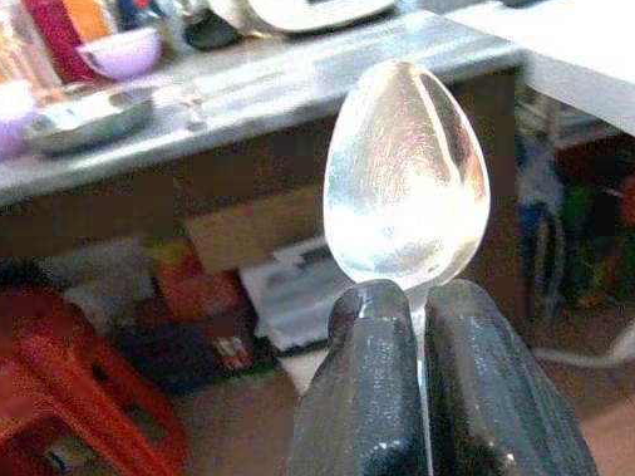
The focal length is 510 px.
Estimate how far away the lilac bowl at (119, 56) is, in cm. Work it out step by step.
Actual span ≈ 13.4 cm
Opposite edges: (89, 65), (161, 45)
Span in pixels = sqrt((161 - 89)^2 + (65 - 45)^2) = 75 px
Depth = focal length * actual span / span in pixels = 510 * 13.4 / 75 = 91.1 cm
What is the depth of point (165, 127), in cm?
54.7
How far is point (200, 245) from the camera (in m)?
1.054
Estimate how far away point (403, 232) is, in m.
0.120
